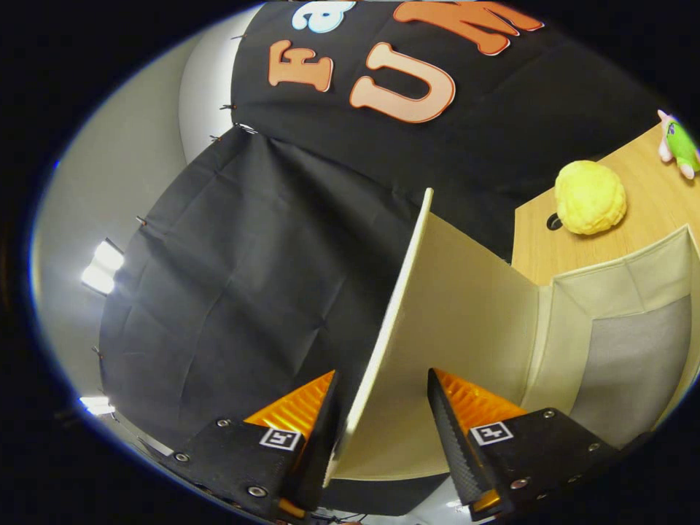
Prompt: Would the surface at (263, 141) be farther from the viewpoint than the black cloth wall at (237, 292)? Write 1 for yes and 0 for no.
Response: 1

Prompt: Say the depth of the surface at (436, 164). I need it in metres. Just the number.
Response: 0.74

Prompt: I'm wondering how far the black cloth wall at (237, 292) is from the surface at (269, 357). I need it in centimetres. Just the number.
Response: 30

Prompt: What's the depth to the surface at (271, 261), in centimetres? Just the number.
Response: 86

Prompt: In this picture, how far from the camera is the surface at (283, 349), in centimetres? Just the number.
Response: 78

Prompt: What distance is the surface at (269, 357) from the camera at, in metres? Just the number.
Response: 0.77

